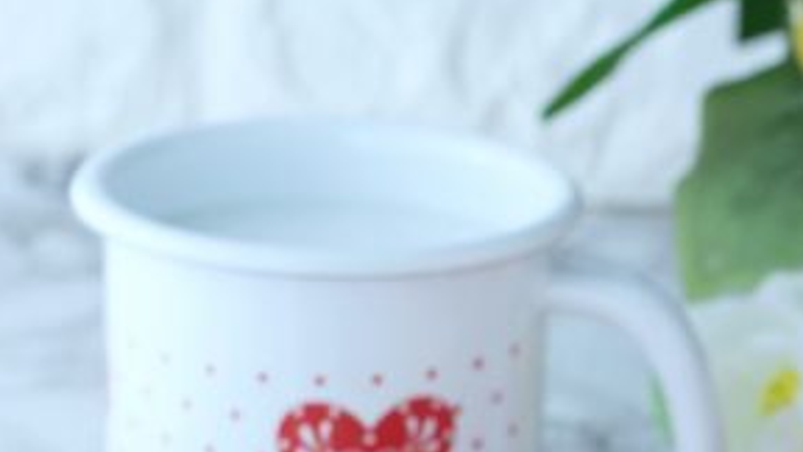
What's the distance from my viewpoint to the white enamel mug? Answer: 72.6 centimeters or so.
